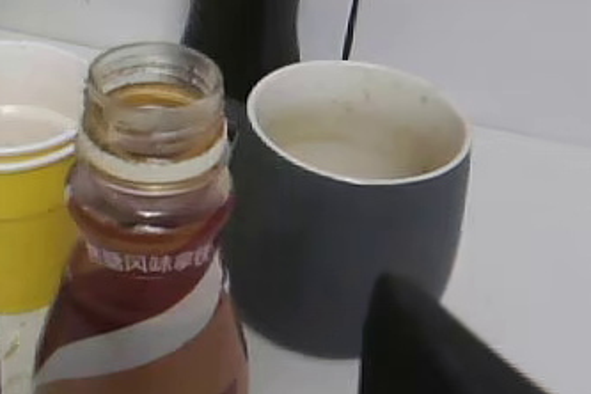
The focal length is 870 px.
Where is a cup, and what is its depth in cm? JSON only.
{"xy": [354, 149], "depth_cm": 34.2}
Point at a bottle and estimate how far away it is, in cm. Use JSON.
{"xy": [141, 380], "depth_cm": 19.3}
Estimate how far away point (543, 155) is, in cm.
42.8
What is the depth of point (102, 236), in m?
0.18
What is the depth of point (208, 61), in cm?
18.0
